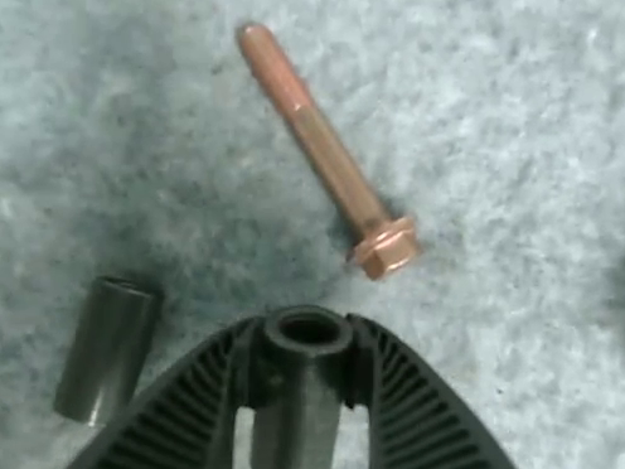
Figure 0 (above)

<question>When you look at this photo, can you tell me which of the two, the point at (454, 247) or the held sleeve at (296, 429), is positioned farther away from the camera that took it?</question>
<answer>The point at (454, 247).</answer>
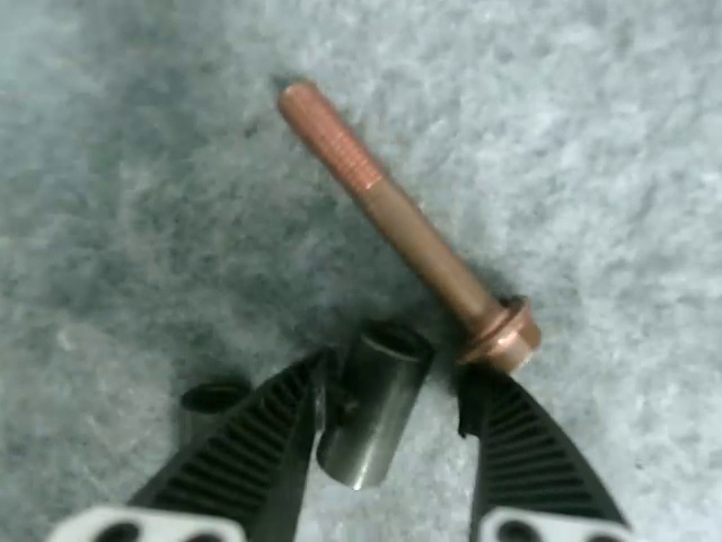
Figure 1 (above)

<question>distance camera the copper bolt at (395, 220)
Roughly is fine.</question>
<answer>12 cm.</answer>
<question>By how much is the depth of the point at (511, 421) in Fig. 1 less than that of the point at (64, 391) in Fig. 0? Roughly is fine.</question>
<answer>4 cm.</answer>
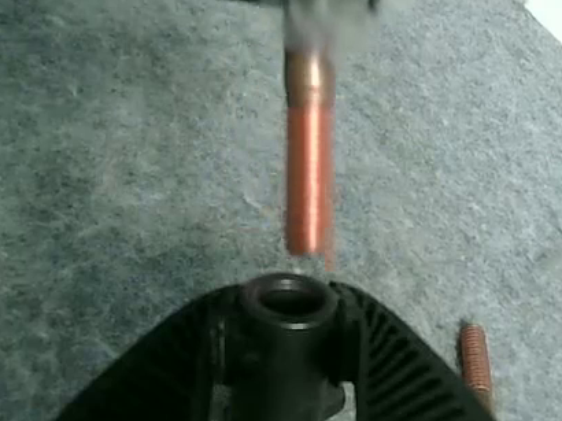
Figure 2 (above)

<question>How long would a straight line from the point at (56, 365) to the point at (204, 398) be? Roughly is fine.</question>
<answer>8 cm.</answer>
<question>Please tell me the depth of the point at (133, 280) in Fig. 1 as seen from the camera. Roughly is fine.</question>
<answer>14 cm.</answer>
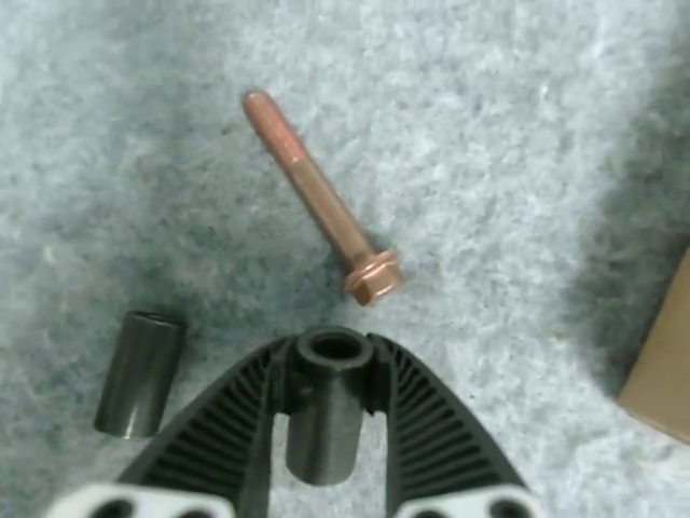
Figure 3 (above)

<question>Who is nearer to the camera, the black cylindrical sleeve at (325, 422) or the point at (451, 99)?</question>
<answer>The black cylindrical sleeve at (325, 422).</answer>
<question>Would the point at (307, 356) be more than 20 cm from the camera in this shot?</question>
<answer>No.</answer>
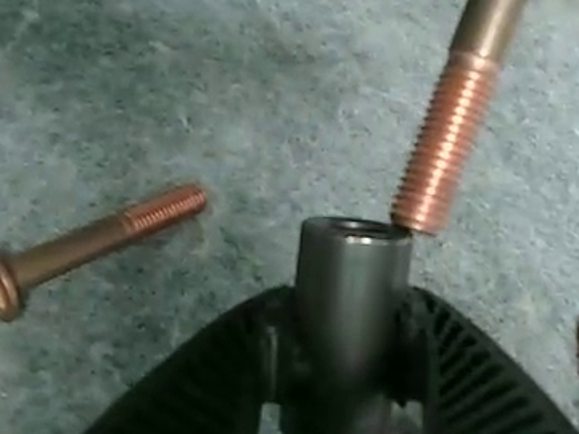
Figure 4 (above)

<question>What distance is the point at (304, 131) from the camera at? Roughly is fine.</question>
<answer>27 cm.</answer>
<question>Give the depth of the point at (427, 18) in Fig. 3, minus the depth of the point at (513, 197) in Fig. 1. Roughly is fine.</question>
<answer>3 cm.</answer>
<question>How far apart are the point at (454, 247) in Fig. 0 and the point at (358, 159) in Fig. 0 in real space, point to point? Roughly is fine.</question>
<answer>3 cm.</answer>
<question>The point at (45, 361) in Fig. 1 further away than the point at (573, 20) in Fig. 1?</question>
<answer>Yes.</answer>
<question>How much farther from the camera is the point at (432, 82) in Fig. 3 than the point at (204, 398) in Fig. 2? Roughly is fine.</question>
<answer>5 cm.</answer>
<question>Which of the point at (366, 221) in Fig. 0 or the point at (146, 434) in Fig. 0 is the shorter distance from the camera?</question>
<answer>The point at (146, 434) in Fig. 0.</answer>
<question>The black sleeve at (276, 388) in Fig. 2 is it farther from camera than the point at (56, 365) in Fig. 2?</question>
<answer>No.</answer>
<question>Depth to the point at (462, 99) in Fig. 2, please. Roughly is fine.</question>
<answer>33 cm.</answer>
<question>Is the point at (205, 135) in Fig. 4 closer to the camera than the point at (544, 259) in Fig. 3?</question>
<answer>No.</answer>
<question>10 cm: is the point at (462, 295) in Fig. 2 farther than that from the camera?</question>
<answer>Yes.</answer>
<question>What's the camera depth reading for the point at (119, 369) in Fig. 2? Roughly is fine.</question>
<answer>10 cm.</answer>
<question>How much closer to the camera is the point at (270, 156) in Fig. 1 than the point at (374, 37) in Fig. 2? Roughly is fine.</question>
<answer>20 cm.</answer>
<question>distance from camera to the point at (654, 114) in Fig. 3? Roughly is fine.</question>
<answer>14 cm.</answer>
